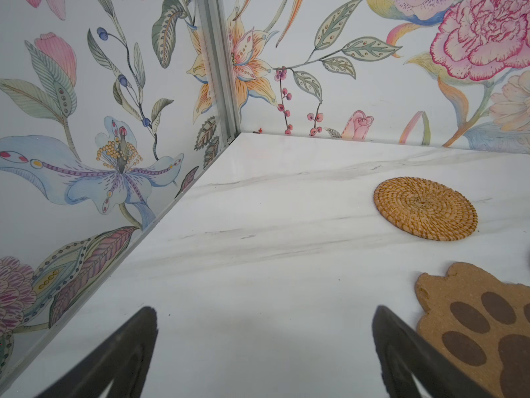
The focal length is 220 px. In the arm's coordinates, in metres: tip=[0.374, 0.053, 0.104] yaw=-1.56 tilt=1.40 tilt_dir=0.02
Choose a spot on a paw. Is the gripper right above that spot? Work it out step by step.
Paw: pixel (500, 331)
Where the gripper would land: (273, 396)
Offset right in the image ≈ 0.169 m
Offset up in the image ≈ 0.028 m
Image right, in the arm's axes = (cos(yaw), sin(yaw)) = (cos(-1.56), sin(-1.56)) = (0.011, -1.000)
Image up, in the arm's axes = (-sin(yaw), cos(yaw)) = (1.000, 0.011)
Move = offset right × image right + offset up × image up = 0.169 × (0.011, -1.000) + 0.028 × (1.000, 0.011) = (0.030, -0.169) m
New position = tip + move = (0.374, 0.053) + (0.030, -0.169) = (0.404, -0.116) m
Length of the move = √(0.030² + (-0.169)²) = 0.172 m
Lined up (within 0.02 m)? 0.172 ≥ 0.02, so no
